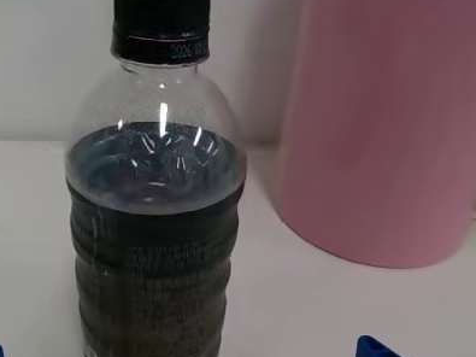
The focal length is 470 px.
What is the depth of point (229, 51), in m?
0.400
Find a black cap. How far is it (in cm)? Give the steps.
Location: (153, 18)
Edge pixels: (114, 16), (208, 20)
Span in the image = sqrt((208 - 114)**2 + (20 - 16)**2) = 94 px
Physical span ~ 2.9 cm
Distance = focal length * physical span / span in the image = 470 * 2.9 / 94 = 14.5 cm
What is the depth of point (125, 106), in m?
0.155
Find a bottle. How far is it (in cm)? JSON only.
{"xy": [156, 176], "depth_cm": 15.3}
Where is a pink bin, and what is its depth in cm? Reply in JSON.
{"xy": [380, 136], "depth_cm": 27.1}
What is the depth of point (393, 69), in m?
0.249
